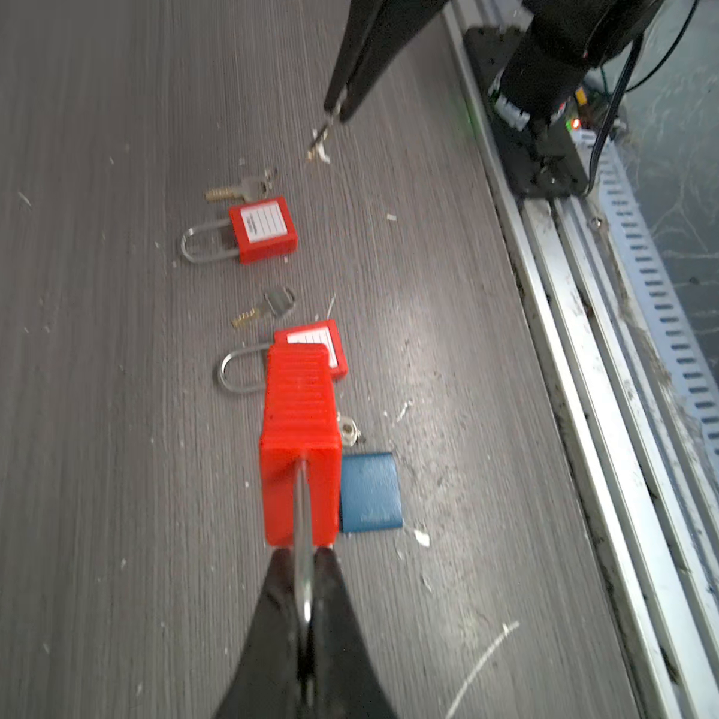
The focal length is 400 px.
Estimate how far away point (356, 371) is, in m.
0.30
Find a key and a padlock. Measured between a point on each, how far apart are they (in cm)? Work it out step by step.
Key: at (275, 303), depth ≈ 30.7 cm
Padlock: at (259, 220), depth ≈ 30.9 cm
Offset in the image plane ≈ 6.1 cm
Depth offset = 30.9 - 30.7 = 0.2 cm
Distance = √(offset in the image plane² + depth offset²) = √(6.1² + 0.2²) = 6.1 cm
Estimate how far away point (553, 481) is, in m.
0.28
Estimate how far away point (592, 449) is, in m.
0.29
